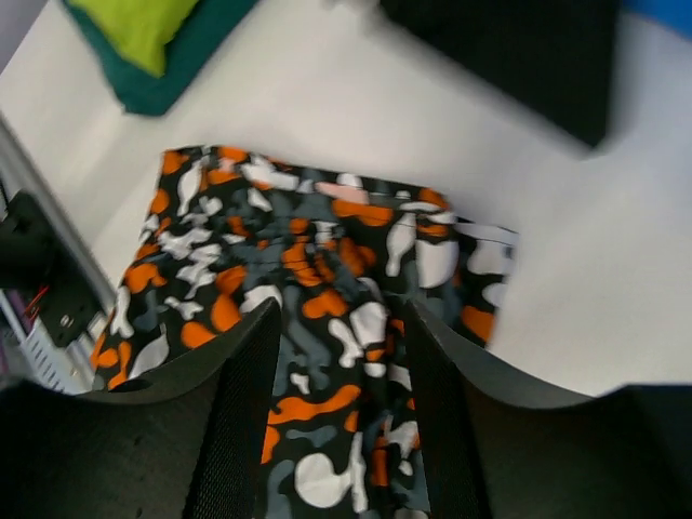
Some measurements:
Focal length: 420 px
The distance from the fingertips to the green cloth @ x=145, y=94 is 375 millimetres.
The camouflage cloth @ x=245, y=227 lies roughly 219 millimetres from the fingertips.
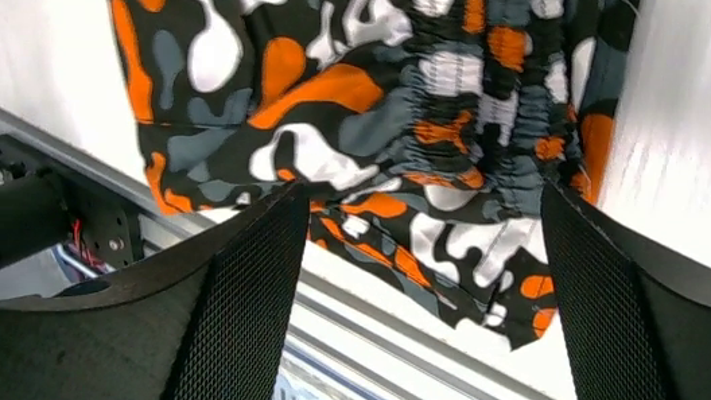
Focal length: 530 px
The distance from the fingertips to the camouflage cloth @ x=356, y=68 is 64 millimetres.
